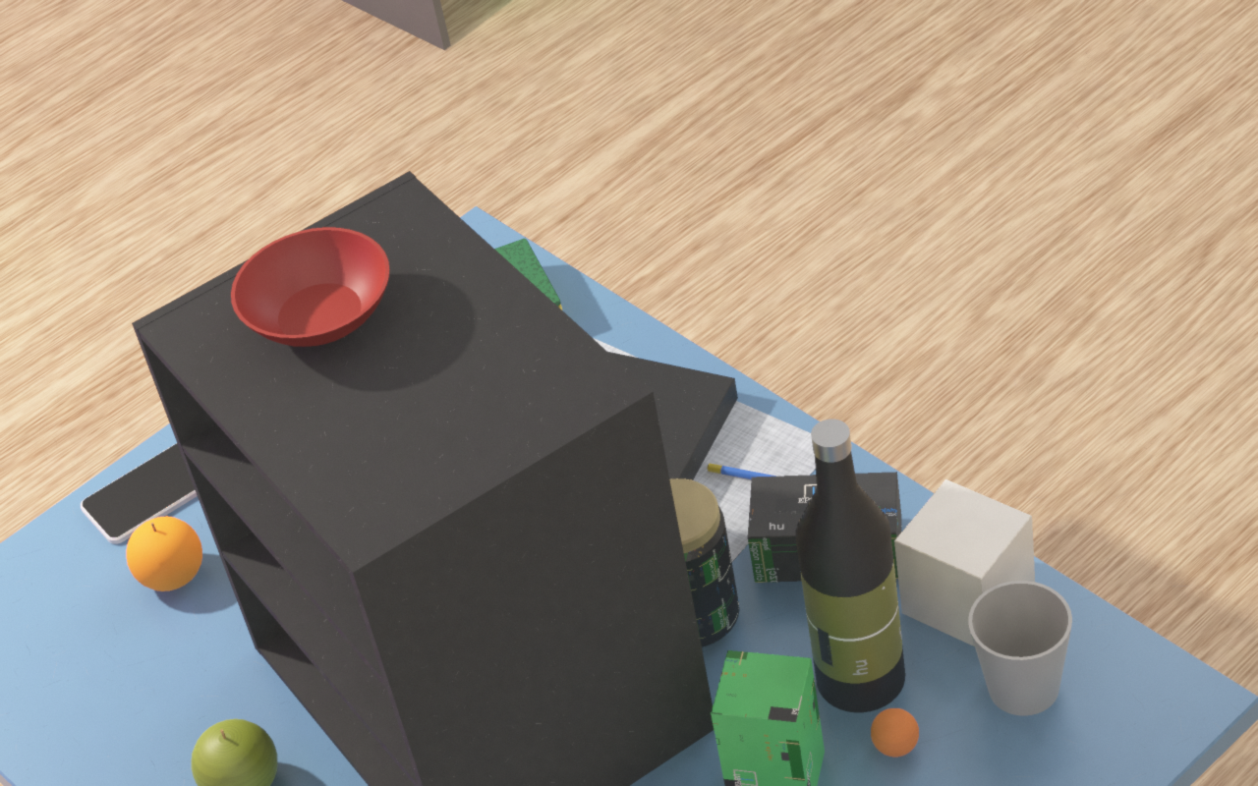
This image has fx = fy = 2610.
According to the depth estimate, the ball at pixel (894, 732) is 2.13m from the camera.
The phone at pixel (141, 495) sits 2.48m from the camera.
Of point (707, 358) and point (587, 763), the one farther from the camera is point (707, 358).
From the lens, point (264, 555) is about 2.22m away.
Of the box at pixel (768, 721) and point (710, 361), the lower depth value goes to the box at pixel (768, 721).
